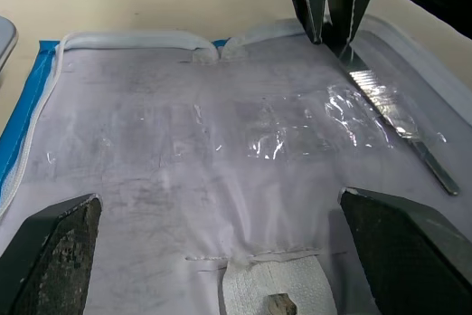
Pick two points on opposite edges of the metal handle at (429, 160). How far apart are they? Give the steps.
Actual size ≈ 2.4 cm
Edges: (413, 140), (457, 195)
Apparent size = √((457 − 413)² + (195 − 140)²) = 70 px
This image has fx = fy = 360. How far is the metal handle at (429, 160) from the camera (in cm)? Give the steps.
Distance from the camera = focal length × actual size / apparent size = 360 × 2.4 / 70 = 12.3 cm
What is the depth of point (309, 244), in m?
0.101
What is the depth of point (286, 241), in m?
0.102
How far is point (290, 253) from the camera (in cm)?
9.9
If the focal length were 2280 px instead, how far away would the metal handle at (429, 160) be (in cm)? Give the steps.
Distance from the camera = focal length × actual size / apparent size = 2280 × 2.4 / 70 = 78.2 cm
